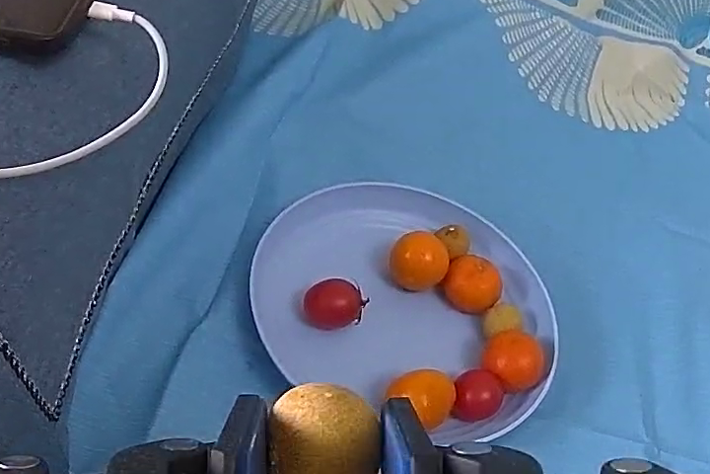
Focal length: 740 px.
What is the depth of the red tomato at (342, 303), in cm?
42.1
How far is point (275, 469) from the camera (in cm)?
12.9
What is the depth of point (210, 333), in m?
0.404
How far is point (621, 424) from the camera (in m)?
0.429
